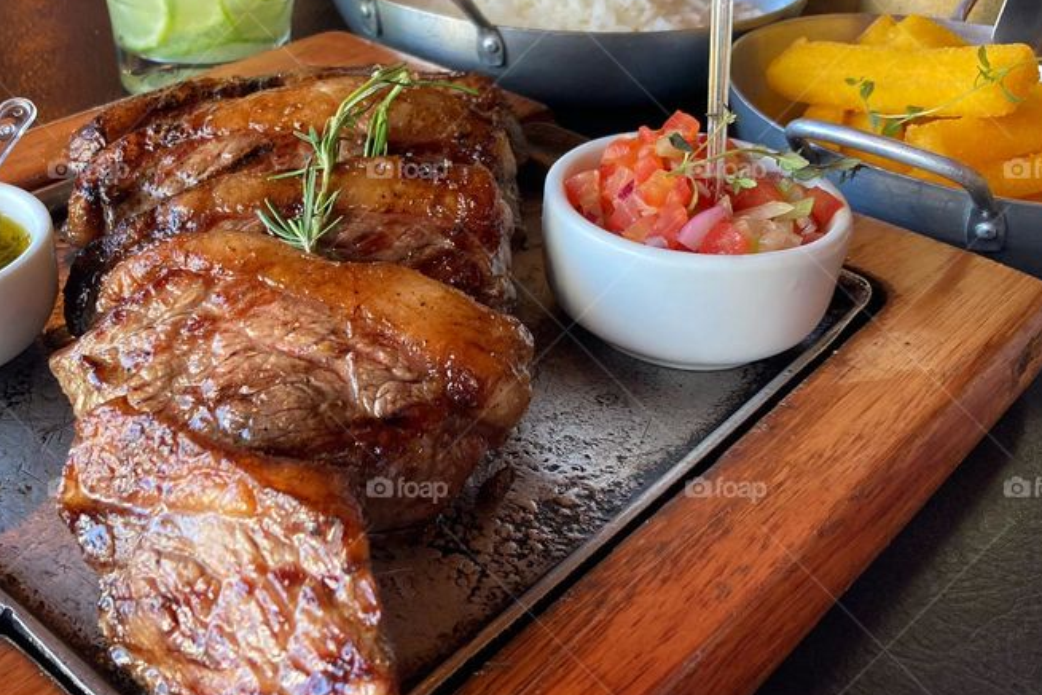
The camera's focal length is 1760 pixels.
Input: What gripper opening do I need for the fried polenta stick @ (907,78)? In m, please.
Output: Around 0.019 m.
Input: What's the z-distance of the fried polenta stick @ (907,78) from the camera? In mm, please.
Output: Around 564 mm.
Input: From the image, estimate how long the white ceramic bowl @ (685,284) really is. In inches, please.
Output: Around 3.0 in.
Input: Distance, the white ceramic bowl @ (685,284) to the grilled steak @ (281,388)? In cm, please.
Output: Around 12.2 cm.
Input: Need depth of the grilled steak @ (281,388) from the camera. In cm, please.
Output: Around 41.1 cm.
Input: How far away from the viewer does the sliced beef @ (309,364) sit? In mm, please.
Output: Around 415 mm.
